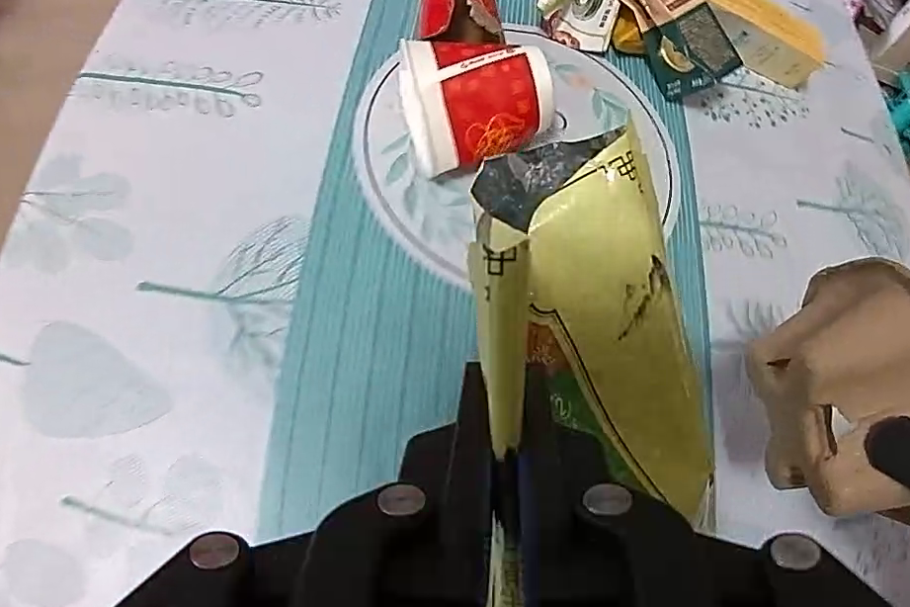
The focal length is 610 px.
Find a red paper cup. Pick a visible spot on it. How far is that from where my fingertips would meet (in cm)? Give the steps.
Where the fingertips would meet: at (508, 377), depth: about 13.1 cm
Red paper cup: at (471, 101), depth: about 34.3 cm
Forward = object depth - fingertip depth = 34.3 - 13.1 = 21.2 cm
Right of the fingertips: about -2.1 cm
Down from the fingertips: about -10.2 cm
Total distance = sqrt(forward^2 + right^2 + down^2) = sqrt(21.2^2 + (-2.1)^2 + (-10.2)^2) = 23.6 cm
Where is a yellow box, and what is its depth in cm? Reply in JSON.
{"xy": [784, 47], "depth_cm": 45.1}
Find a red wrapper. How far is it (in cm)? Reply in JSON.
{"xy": [455, 3], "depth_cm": 37.3}
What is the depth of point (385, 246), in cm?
33.3
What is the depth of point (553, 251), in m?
0.138
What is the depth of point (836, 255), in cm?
41.0
